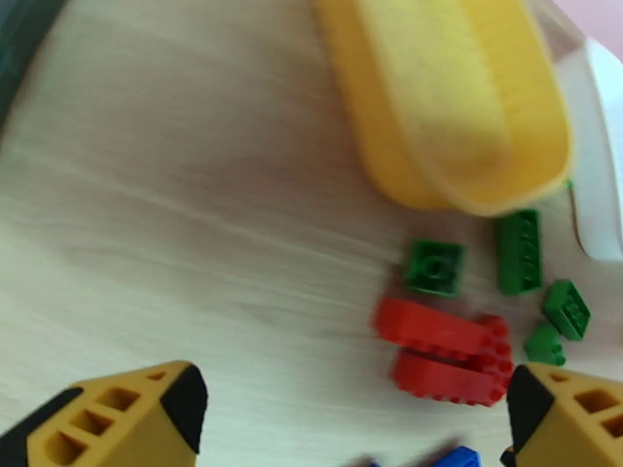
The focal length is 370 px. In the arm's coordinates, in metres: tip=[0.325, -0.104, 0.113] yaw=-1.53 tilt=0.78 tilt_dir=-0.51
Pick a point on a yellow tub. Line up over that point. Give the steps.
Yellow tub: pixel (368, 135)
Where the gripper would land: (263, 328)
Error right in the picture ~ 0.048 m
Error up in the picture ~ 0.105 m
Picture right, in the arm's axes = (cos(yaw), sin(yaw)) = (cos(-1.53), sin(-1.53)) = (0.041, -0.999)
Picture up, in the arm's axes = (-sin(yaw), cos(yaw)) = (0.999, 0.041)
Move = error right * picture right + error up * picture up = 0.048 * (0.041, -0.999) + 0.105 * (0.999, 0.041) = (0.107, -0.044) m
Target = tip + move = (0.325, -0.104) + (0.107, -0.044) = (0.432, -0.148) m
Distance to move = sqrt(0.107**2 + (-0.044)**2) = 0.116 m
Lined up before moving (within 0.02 m)? 0.116 >= 0.02, so no
